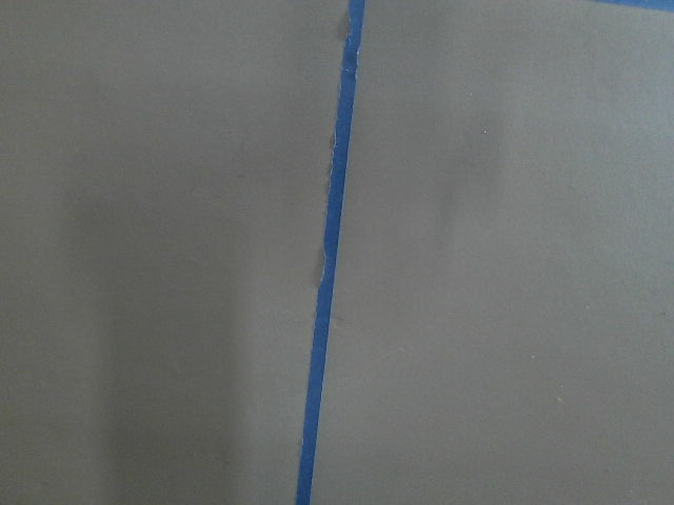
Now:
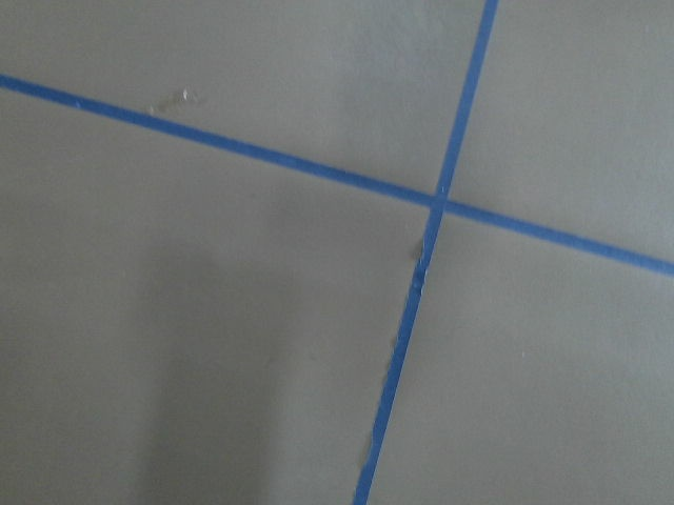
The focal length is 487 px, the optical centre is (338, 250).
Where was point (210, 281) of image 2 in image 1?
[105, 104]
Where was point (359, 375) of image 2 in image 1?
[299, 185]
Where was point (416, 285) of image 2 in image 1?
[348, 70]
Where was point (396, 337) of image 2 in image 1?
[334, 135]
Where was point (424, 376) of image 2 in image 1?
[373, 175]
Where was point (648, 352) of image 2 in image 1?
[628, 108]
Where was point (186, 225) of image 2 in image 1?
[62, 41]
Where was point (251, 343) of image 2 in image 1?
[168, 169]
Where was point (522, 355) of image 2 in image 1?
[483, 133]
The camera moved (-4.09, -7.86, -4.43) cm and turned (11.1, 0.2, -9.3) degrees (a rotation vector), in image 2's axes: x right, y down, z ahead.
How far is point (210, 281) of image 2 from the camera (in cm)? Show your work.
Same point in image 1: (105, 104)
Lens distortion: small
Corrected for the turn = (105, 104) rotated by (-11.1, -0.2, 9.3) degrees = (131, 168)
Disparity in y = 168 - 281 = -113 px
Pixels from centre = 168 - 250 = -82 px
Depth = (focal length * move down - pixels from centre * move ahead) / disparity = (487 * (-7.86) - (-82) * (-4.43)) / (-113) = (-3827.82 - 363.26) / (-113) = -4191.08 / (-113) = 37.1 cm
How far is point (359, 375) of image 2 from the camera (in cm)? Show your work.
Same point in image 1: (299, 185)
Lens distortion: small
Corrected for the turn = (299, 185) rotated by (-11.1, -0.2, 9.3) degrees = (301, 274)
Disparity in y = 274 - 375 = -101 px
Pixels from centre = 274 - 250 = 24 px
Depth = (focal length * move down - pixels from centre * move ahead) / disparity = (487 * (-7.86) - 24 * (-4.43)) / (-101) = (-3827.82 - (-106.32)) / (-101) = -3721.5 / (-101) = 36.8 cm
